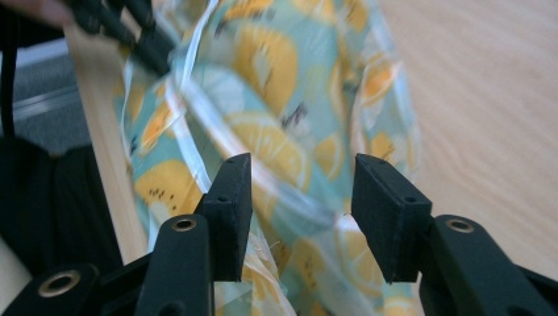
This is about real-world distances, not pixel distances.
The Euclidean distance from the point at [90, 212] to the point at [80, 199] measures 2 centimetres.
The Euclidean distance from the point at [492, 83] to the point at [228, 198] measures 32 centimetres.
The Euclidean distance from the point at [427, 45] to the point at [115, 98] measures 33 centimetres.
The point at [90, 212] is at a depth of 27 centimetres.
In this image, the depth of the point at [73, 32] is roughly 33 centimetres.
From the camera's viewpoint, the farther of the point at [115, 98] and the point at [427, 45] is the point at [427, 45].
